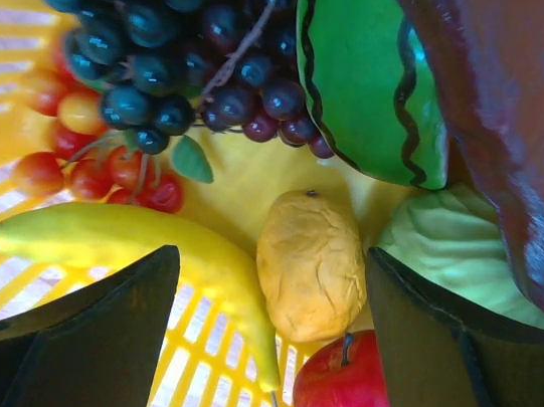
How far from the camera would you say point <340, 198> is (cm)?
23.4 cm.
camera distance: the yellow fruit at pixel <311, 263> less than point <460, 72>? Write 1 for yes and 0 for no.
0
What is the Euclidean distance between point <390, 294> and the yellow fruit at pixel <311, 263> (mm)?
84 mm.
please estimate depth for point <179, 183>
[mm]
229 mm.
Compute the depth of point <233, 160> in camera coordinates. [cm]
23.1 cm.
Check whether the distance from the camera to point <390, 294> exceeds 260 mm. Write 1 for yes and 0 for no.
0
